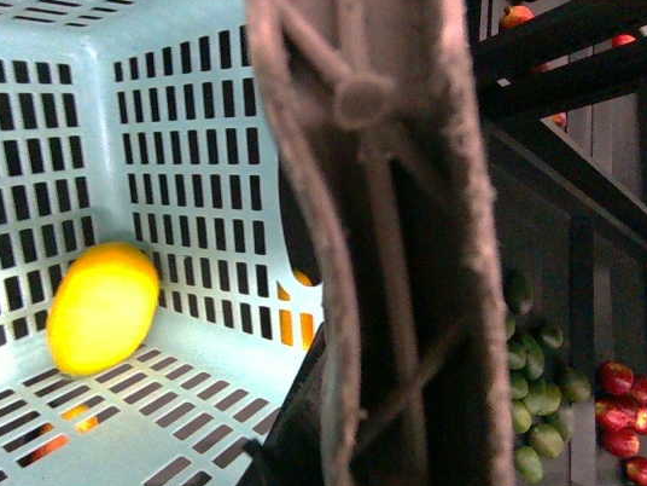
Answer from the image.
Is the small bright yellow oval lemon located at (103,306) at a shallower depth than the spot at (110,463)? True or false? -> False
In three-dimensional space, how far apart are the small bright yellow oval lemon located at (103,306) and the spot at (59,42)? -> 6.5 inches
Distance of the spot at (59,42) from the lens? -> 11.2 inches
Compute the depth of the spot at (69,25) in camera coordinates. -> 10.6 inches
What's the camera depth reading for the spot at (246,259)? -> 11.4 inches
